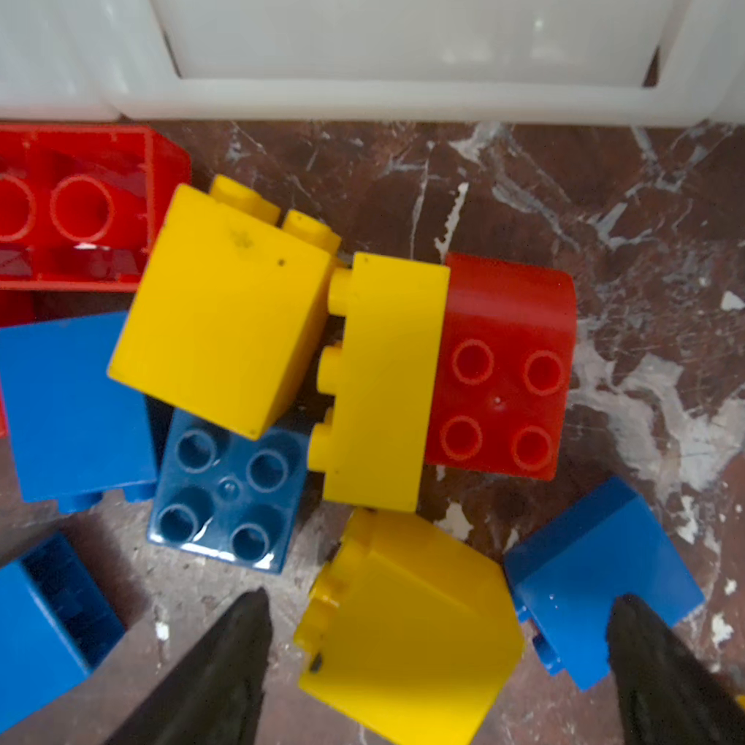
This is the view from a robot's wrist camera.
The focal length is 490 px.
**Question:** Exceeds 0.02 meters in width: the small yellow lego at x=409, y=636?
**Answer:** yes

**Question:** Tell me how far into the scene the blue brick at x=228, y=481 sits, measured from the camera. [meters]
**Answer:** 0.112 meters

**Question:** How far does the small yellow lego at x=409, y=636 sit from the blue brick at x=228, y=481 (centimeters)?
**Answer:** 5.1 centimeters

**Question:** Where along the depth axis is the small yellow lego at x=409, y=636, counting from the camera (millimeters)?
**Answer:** 104 millimeters

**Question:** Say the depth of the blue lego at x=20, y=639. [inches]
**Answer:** 4.6 inches

